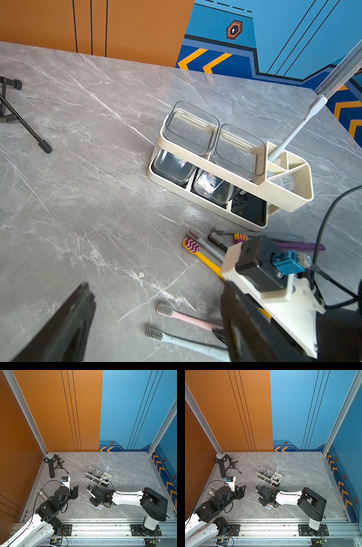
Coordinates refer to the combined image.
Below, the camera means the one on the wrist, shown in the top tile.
<question>Compute the distance from the fingertips to the white toothbrush holder @ 282,194. Roughly is fine.</question>
<answer>25 cm</answer>
<question>The pink toothbrush @ 188,319 right of the gripper?</question>
<answer>yep</answer>
<question>please estimate depth for the pink toothbrush @ 188,319
Roughly is fine.</question>
<answer>26 cm</answer>
<question>Vertical misalignment, gripper frame, to the pink toothbrush @ 188,319: how much and which way? Roughly is fine.</question>
<answer>down by 18 cm</answer>
